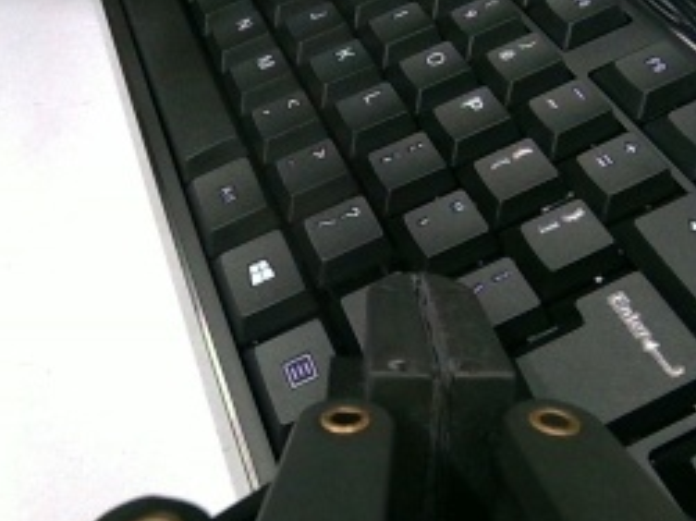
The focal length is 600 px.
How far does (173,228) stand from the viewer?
0.145 m

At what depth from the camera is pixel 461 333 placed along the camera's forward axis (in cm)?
7.7

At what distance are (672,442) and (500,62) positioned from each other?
3.62 inches

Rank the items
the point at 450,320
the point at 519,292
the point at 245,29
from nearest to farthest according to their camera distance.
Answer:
the point at 450,320, the point at 519,292, the point at 245,29

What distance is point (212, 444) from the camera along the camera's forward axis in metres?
0.127

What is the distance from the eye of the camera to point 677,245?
11.2cm

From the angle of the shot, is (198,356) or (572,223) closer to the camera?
(572,223)

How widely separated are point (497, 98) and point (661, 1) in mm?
70

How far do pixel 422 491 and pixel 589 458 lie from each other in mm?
22

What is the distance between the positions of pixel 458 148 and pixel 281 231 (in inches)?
1.71

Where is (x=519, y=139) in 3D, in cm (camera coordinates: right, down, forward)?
(3.9, -2.7, 13.7)

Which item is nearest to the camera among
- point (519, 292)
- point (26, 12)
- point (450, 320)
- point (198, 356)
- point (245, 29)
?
point (450, 320)

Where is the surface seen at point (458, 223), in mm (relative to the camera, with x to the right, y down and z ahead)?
(23, -8, 123)

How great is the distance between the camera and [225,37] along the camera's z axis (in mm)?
170

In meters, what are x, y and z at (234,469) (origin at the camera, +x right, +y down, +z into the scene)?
(-0.023, 0.043, 0.123)

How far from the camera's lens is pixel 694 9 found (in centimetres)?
16.5

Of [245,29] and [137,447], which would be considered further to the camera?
[245,29]

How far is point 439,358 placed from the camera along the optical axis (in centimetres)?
7.3

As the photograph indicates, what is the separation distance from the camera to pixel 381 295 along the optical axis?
85 millimetres

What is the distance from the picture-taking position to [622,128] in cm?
13.3

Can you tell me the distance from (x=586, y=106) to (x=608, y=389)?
0.213 feet

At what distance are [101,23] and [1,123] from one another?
0.166 ft
